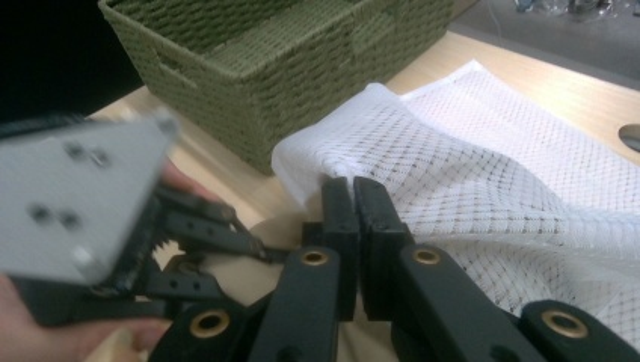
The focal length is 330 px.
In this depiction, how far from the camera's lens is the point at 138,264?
13.7cm

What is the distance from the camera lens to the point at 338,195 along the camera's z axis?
9.5cm

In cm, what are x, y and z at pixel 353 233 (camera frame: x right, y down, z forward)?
(0.8, 1.2, 7.7)

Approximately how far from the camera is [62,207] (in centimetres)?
9.0

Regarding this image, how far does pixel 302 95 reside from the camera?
32.1 centimetres

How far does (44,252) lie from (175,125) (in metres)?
0.052

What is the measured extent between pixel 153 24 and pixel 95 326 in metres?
0.404

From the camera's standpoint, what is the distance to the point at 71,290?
12.4cm

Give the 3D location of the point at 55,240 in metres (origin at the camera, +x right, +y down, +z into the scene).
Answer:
(-0.070, 0.016, 0.087)

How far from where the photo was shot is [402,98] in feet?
1.334

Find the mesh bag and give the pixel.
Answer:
(483, 165)

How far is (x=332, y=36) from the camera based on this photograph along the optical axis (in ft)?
1.022

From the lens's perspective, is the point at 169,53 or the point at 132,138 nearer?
the point at 132,138

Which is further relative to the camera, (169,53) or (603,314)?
(169,53)

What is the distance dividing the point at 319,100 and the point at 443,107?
155mm

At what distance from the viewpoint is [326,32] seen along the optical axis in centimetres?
30.3

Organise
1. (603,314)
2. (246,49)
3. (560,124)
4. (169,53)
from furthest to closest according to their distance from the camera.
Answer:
(246,49), (560,124), (169,53), (603,314)

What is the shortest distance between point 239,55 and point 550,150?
420 millimetres
